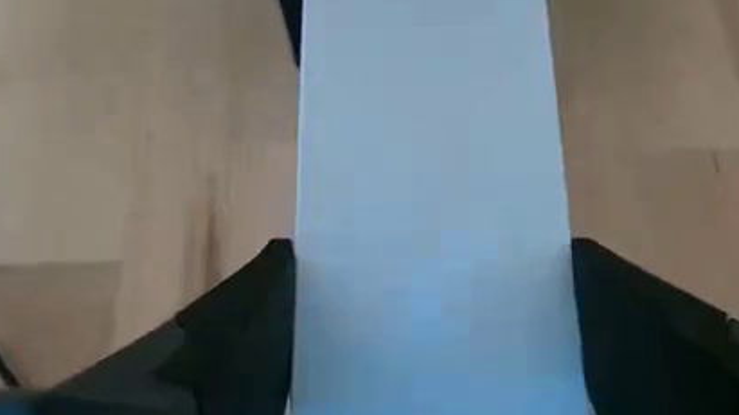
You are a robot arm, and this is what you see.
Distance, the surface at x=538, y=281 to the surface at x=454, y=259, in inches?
0.5
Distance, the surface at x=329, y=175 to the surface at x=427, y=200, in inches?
0.7
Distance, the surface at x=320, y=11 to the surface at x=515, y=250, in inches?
2.2
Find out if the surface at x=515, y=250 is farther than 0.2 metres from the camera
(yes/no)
No.
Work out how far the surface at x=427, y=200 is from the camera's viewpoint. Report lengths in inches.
3.8
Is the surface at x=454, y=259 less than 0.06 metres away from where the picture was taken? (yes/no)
No.
